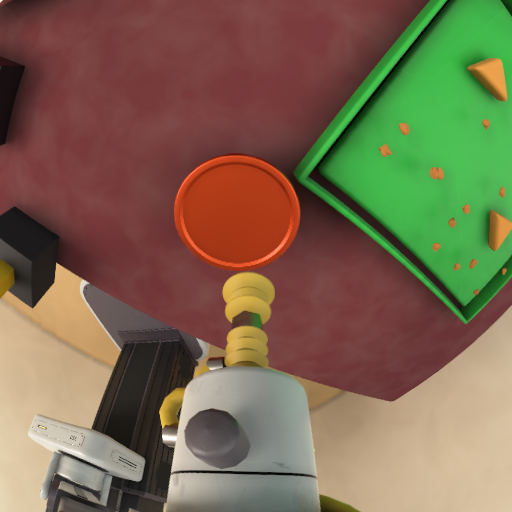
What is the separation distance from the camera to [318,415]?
185.1 centimetres

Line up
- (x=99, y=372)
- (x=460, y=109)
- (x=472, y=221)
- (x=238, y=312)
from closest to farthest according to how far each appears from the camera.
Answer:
(x=238, y=312), (x=460, y=109), (x=472, y=221), (x=99, y=372)

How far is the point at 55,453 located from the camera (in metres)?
0.40

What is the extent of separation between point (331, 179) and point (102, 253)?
0.27m

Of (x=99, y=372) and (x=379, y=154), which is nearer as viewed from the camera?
(x=379, y=154)

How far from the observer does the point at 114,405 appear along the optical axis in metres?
0.77

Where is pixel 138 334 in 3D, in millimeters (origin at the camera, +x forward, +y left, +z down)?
(1036, 519, 347)

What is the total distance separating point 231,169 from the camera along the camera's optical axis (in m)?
0.17

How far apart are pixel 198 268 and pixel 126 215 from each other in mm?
99

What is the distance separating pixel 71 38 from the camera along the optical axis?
14.4cm

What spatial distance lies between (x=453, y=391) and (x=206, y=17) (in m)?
1.76

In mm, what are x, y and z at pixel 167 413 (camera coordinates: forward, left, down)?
(72, 29, 52)

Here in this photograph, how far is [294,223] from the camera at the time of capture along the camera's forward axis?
0.625 ft

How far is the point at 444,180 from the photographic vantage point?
212mm

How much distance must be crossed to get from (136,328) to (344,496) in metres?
1.73

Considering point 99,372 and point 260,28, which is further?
point 99,372

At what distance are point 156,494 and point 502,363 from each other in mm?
1661

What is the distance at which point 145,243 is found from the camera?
26.8 centimetres

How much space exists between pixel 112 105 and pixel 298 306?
0.30 meters

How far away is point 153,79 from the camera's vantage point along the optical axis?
0.591ft

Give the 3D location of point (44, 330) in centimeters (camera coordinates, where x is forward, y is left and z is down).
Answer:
(145.8, 160.1, 56.4)

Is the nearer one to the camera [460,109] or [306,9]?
[306,9]

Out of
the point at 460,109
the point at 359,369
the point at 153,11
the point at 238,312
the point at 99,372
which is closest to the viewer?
the point at 238,312
